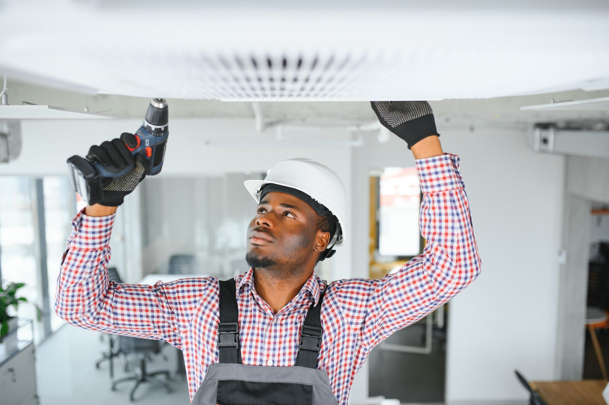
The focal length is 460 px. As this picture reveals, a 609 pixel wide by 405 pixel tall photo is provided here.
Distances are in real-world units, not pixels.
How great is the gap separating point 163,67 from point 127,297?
0.99m

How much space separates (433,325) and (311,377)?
627 centimetres

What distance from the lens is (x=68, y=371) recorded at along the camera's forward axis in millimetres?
4717

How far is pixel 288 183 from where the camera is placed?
146cm

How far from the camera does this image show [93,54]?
1.56 ft

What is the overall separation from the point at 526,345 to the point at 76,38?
5.92 m

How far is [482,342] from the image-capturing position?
208 inches

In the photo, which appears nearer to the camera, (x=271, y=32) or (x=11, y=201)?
(x=271, y=32)

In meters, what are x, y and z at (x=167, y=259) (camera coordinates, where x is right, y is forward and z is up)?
(-1.46, 4.87, -0.61)

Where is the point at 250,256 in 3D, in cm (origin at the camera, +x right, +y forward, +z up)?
(-16, 136, -16)

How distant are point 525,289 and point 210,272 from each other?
141 inches

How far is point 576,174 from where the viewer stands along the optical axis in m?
4.91

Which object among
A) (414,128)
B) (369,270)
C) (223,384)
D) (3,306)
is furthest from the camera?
(369,270)

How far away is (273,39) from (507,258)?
17.7 ft

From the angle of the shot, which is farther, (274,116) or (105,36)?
(274,116)

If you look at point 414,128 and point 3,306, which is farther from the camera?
point 3,306

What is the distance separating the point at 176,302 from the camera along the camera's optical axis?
1.41 m

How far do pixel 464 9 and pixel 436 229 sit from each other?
860 mm

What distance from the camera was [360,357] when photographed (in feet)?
4.82

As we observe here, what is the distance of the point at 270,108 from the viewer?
3.73 meters

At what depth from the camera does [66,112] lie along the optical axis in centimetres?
145

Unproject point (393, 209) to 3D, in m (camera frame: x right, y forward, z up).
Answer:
(1.30, 6.67, -0.11)

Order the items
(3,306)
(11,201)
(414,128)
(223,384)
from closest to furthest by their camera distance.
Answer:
(414,128), (223,384), (3,306), (11,201)
